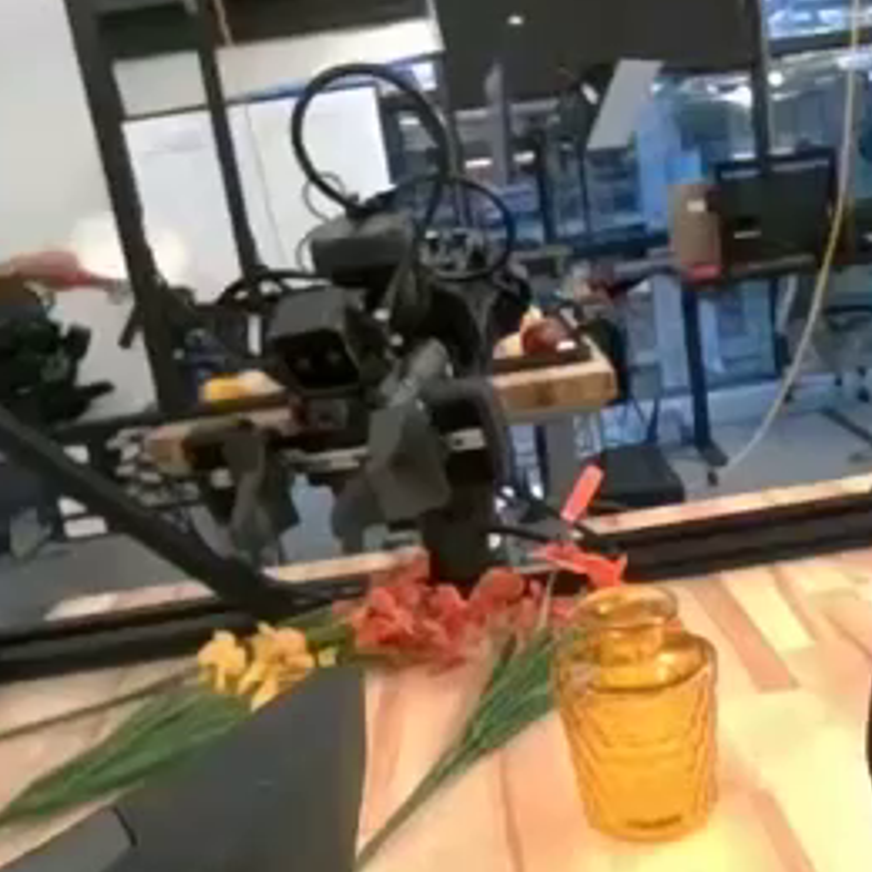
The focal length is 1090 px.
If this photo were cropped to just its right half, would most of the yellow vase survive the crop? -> Yes.
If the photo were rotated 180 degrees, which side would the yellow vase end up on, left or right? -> Left.
